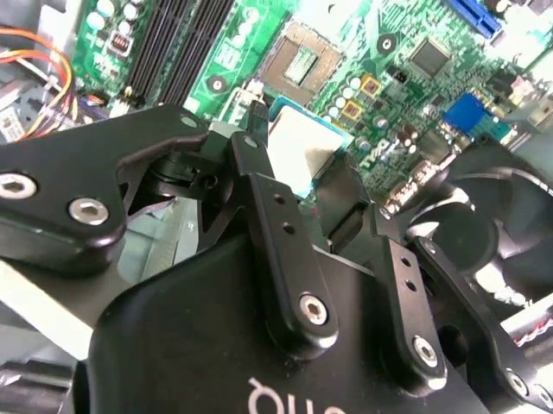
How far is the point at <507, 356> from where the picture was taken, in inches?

3.7 inches

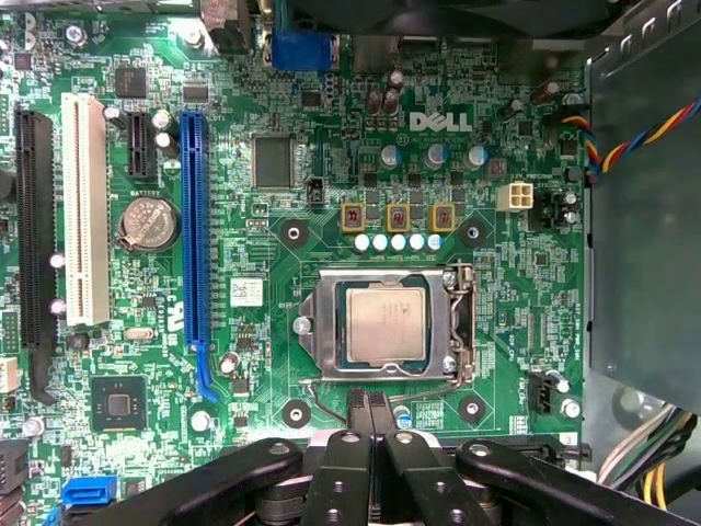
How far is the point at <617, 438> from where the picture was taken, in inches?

7.9 inches

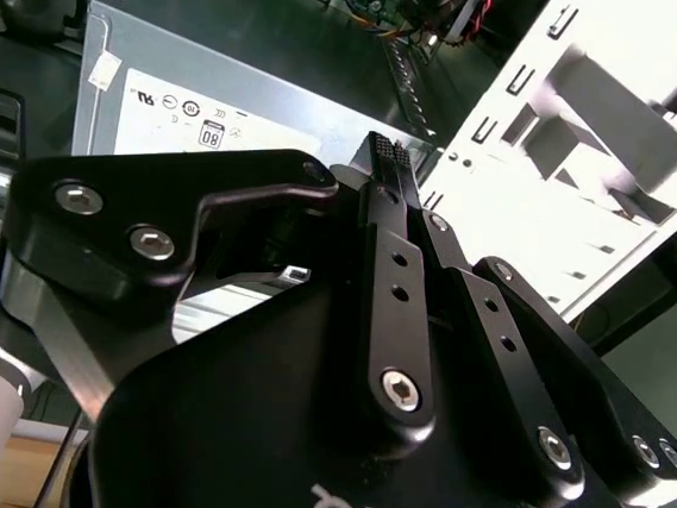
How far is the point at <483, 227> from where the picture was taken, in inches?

17.3 inches

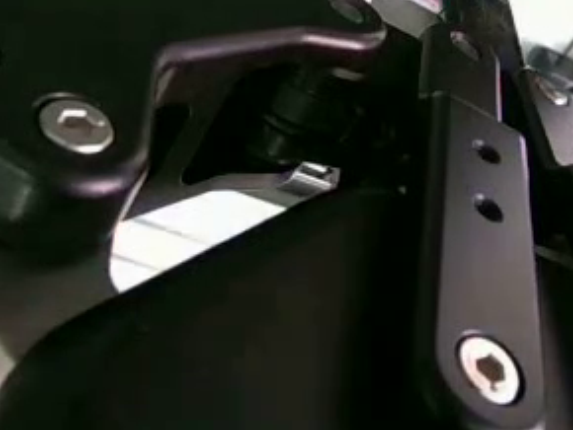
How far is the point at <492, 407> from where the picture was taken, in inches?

2.6 inches

